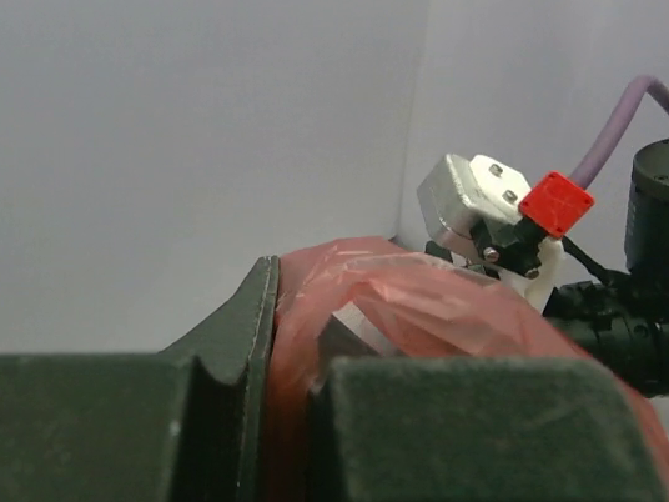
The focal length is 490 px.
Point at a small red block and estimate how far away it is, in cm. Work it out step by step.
Position in the image: (556, 204)
Edge pixels: (535, 186), (576, 221)
Apparent span = √((576 − 535)² + (221 − 186)²) = 54 px
Real span ≈ 1.9 cm
Distance from the camera = focal length × real span / apparent span = 490 × 1.9 / 54 = 17.2 cm
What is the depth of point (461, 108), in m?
0.77
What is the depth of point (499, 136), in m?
0.73
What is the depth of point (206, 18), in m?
0.56
